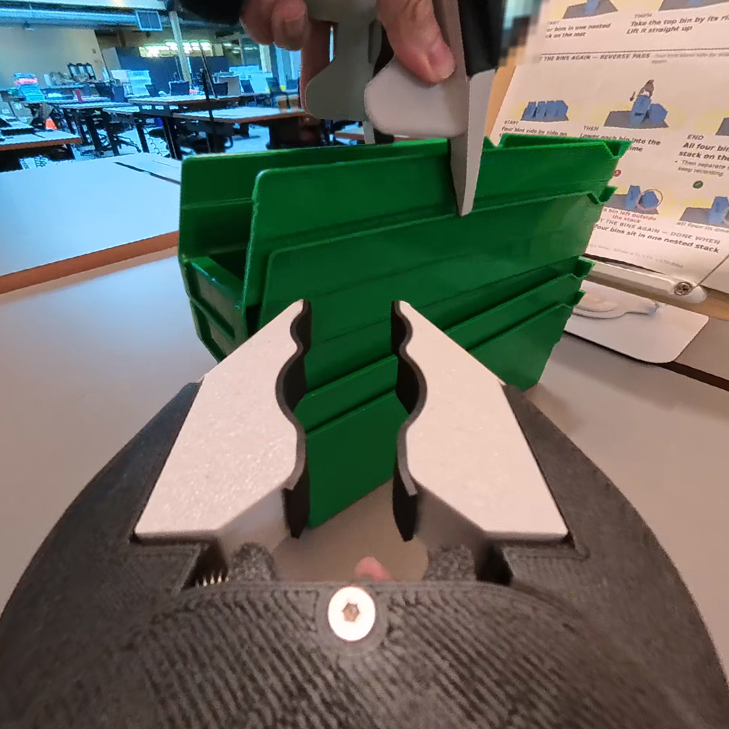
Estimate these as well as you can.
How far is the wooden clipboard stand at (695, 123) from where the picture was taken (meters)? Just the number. 0.338
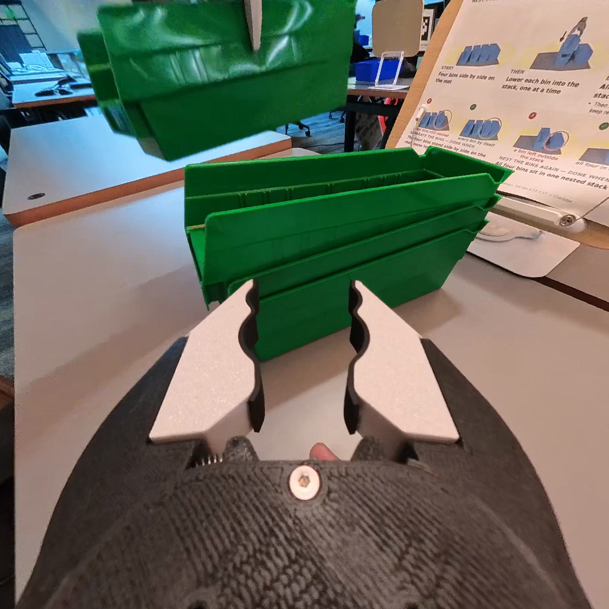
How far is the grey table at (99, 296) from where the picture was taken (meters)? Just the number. 0.372
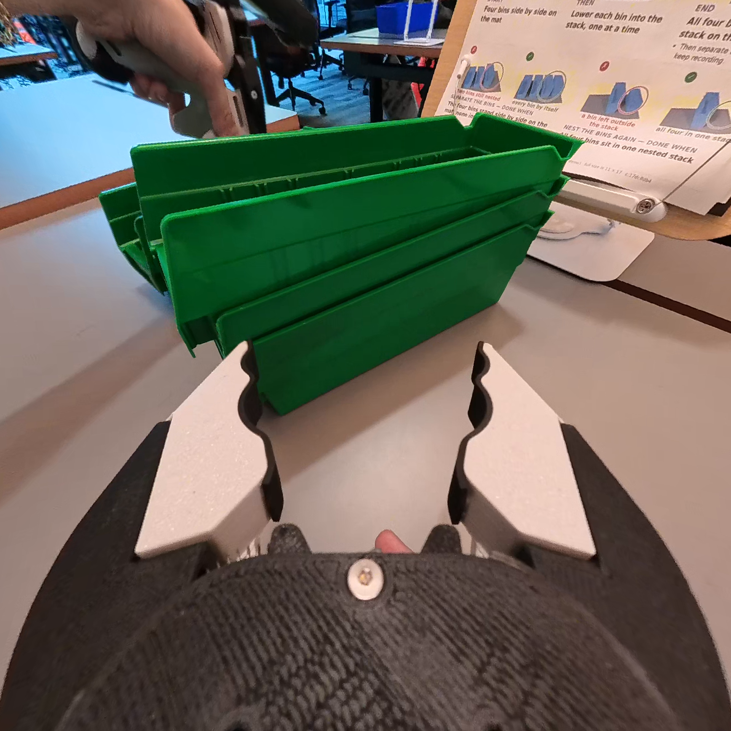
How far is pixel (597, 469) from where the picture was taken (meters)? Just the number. 0.072
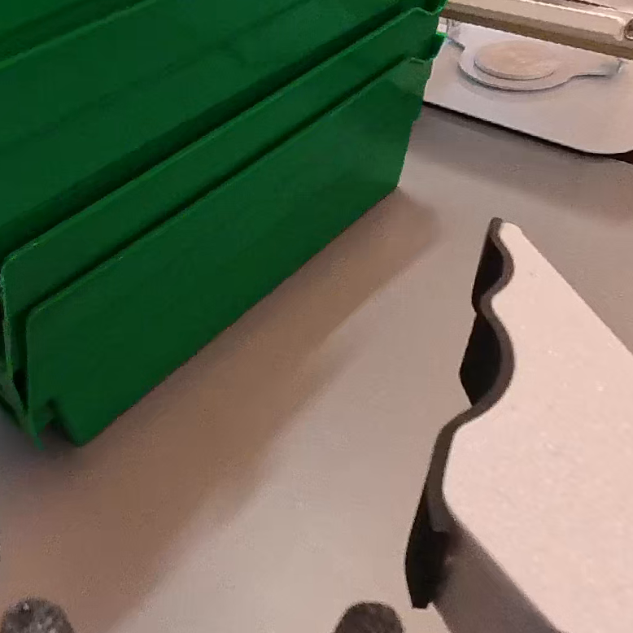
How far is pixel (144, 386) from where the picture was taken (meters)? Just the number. 0.311
